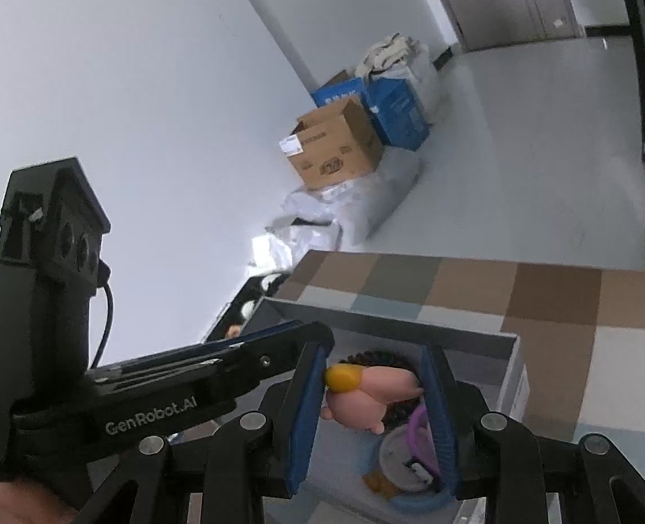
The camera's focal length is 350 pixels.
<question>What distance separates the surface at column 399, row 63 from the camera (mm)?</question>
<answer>1154</answer>
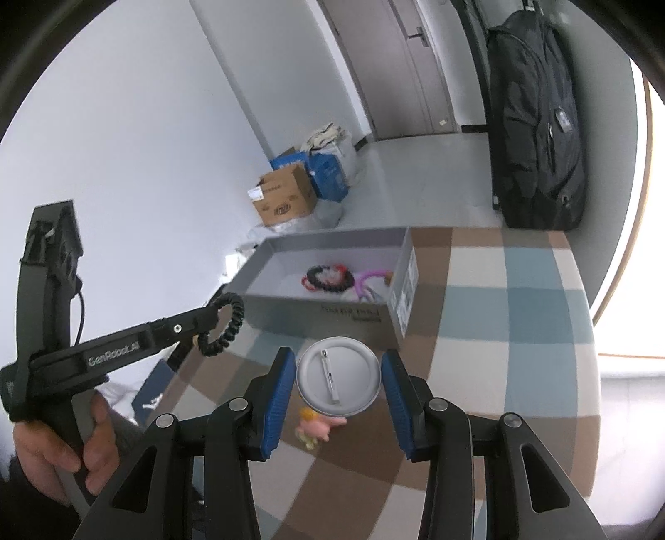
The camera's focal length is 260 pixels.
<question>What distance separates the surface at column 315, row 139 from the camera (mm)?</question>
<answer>1269</answer>
